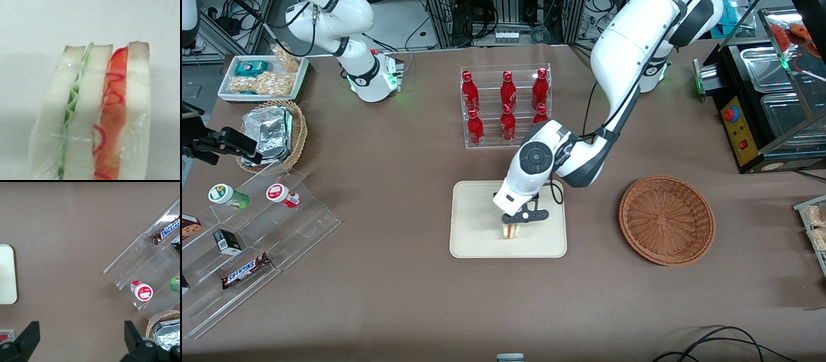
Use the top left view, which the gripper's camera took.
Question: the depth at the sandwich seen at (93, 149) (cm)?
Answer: 13.5 cm

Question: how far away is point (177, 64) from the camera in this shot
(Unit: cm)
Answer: 25.4 cm

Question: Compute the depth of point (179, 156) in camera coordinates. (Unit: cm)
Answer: 26.0 cm

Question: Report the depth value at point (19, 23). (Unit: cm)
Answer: 24.1 cm

